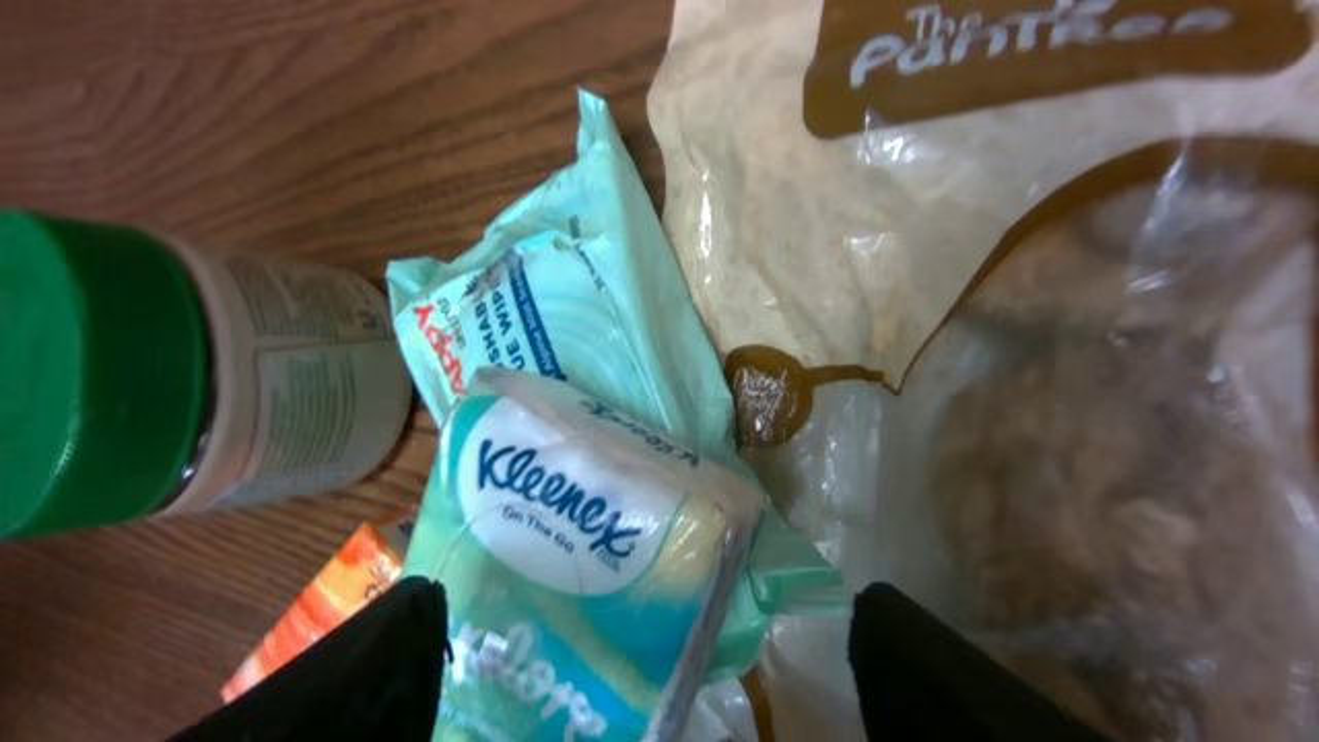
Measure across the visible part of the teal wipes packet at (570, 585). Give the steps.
True span ≈ 5.2 cm
Endpoints: (416, 532), (716, 636)
Span in the image = √((716 - 416)² + (636 - 532)²) = 318 px
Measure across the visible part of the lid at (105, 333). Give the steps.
True span ≈ 6.0 cm
Endpoints: (105, 225), (105, 524)
Span in the image = 524 - 225 = 299 px
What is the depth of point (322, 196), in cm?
21.5
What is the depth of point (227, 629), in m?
0.225
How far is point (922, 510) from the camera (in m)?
0.119
